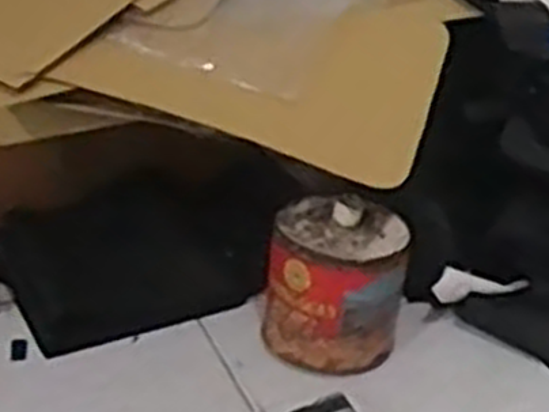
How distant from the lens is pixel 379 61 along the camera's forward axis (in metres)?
1.18

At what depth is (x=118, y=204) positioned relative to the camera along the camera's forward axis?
129.7 cm

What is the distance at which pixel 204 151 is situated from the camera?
128.0 centimetres

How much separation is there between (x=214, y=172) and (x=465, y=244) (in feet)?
1.01

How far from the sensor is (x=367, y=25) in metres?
1.23

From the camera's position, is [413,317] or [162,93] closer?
[162,93]

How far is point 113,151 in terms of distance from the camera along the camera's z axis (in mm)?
1209

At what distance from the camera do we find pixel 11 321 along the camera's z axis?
119.6 centimetres

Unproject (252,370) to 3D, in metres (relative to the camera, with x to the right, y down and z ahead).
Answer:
(-0.025, 0.183, 1.196)

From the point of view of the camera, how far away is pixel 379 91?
1.15m

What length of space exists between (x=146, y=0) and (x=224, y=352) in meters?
0.40

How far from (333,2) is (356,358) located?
405 millimetres

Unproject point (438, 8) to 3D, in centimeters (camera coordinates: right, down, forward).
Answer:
(18.8, -22.6, 126.4)

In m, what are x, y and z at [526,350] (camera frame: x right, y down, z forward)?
(0.289, 0.165, 1.232)

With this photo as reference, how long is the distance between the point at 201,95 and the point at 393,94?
8.02 inches

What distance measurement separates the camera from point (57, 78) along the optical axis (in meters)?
1.09

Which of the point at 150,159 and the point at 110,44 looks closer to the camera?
the point at 110,44

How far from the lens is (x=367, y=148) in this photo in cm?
110.5

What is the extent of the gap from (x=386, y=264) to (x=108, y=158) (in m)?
0.34

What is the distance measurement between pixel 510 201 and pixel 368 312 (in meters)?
0.22

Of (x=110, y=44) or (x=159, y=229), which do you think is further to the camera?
(x=159, y=229)
